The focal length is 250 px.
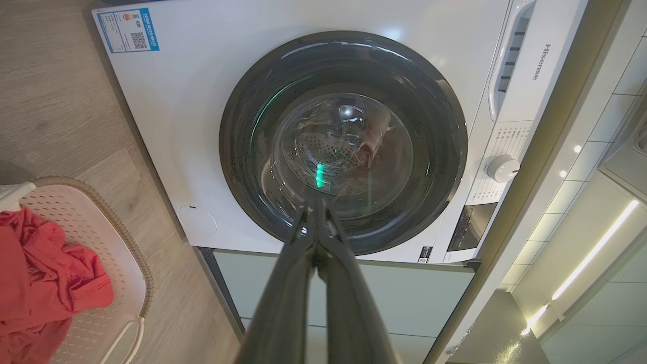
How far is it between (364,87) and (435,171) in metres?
0.220

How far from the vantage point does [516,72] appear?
419 millimetres

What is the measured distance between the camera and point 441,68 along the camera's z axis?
41.1 cm

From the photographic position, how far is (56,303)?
13.68 inches

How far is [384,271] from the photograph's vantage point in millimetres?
719

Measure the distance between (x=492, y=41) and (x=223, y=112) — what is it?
471mm

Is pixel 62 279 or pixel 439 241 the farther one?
pixel 439 241

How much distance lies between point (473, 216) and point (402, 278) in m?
0.281

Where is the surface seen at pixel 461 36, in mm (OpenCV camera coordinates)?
(220, -220, 384)

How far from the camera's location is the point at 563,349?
1.181 metres

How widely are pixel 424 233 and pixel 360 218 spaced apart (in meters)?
0.171

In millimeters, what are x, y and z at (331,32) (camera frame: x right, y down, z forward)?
(14, -216, 373)

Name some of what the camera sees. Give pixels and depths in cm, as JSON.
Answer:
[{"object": "basket", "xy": [101, 253], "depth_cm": 39.9}]

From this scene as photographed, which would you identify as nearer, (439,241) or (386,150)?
(386,150)

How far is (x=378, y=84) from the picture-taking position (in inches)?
16.32

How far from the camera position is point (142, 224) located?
1.962 feet

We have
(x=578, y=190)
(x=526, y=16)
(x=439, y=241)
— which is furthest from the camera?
(x=578, y=190)

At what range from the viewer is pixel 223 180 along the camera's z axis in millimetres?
580
